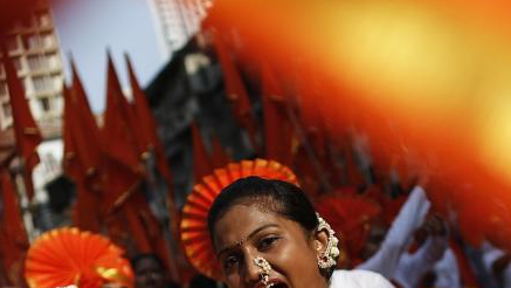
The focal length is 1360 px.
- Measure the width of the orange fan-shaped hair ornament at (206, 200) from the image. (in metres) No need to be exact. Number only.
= 0.23
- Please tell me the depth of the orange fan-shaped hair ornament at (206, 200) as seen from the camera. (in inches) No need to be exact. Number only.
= 100
